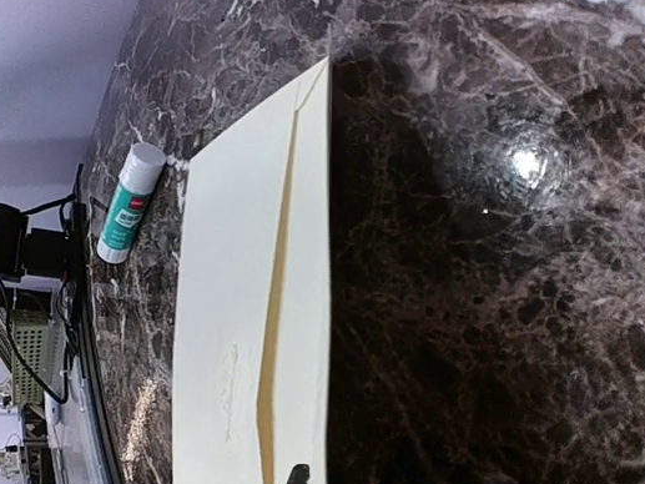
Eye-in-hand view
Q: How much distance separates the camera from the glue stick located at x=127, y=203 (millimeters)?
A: Its depth is about 248 mm.
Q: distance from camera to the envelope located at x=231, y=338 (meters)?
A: About 0.154 m.
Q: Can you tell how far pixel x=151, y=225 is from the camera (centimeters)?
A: Depth: 25.2 cm.
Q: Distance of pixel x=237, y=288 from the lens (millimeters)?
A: Pixel x=237, y=288 sits about 155 mm away.
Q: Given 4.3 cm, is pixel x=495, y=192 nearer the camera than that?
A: no
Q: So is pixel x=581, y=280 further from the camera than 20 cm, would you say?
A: no
